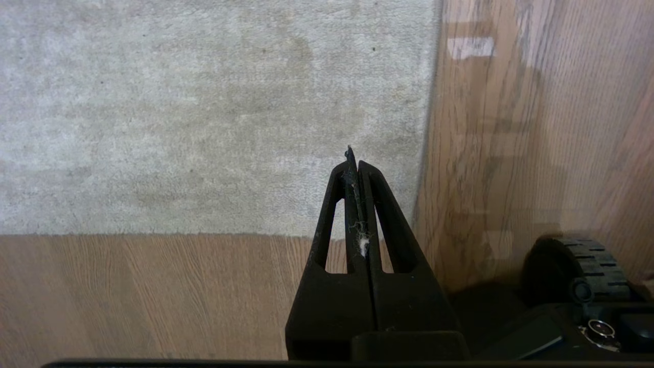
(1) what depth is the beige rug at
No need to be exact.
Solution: The beige rug sits about 46cm away.
